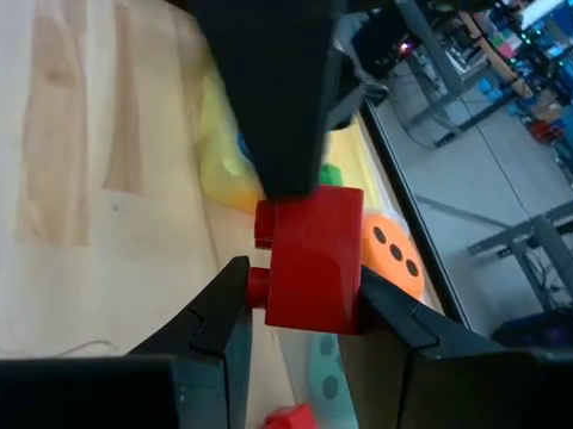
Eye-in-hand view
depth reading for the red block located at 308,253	8.3 centimeters.
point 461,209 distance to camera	311.1 centimeters.
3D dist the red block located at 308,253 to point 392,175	55.8 centimeters.
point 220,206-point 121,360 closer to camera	Point 121,360.
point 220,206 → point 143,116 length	10.7 centimeters.
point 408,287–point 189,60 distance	33.1 centimeters.
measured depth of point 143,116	34.2 centimeters.
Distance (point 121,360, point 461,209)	337.1 centimeters.
